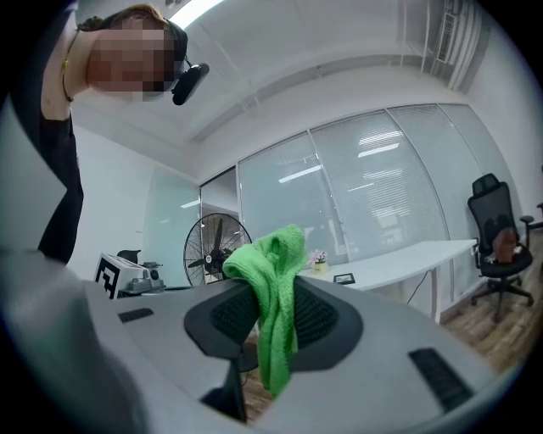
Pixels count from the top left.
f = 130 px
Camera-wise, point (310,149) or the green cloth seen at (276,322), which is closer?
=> The green cloth seen at (276,322) is nearer.
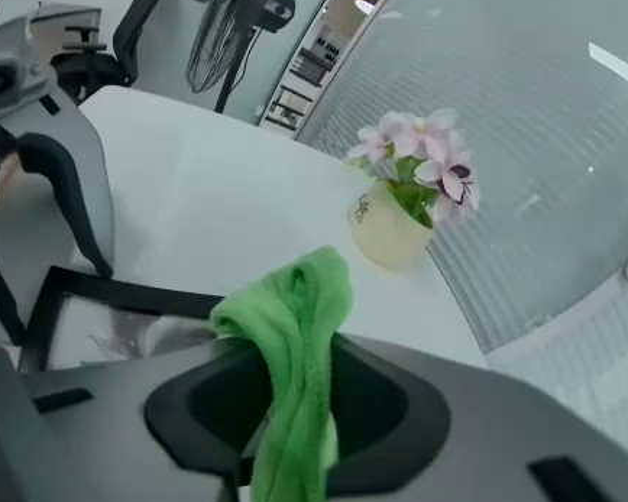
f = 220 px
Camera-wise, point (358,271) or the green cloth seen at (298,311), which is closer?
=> The green cloth seen at (298,311) is nearer.
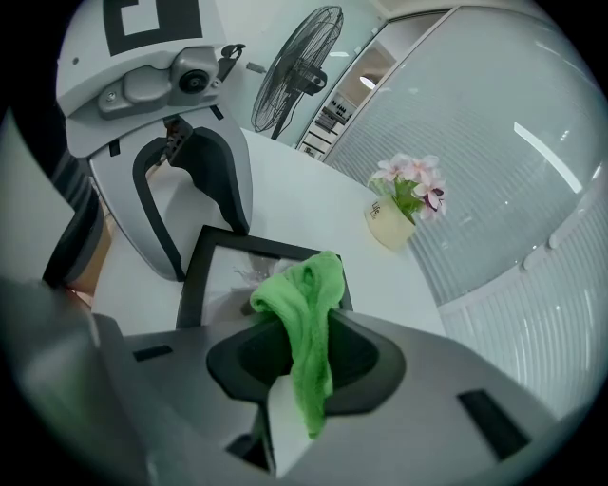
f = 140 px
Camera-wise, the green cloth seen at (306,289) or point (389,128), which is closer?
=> The green cloth seen at (306,289) is nearer.
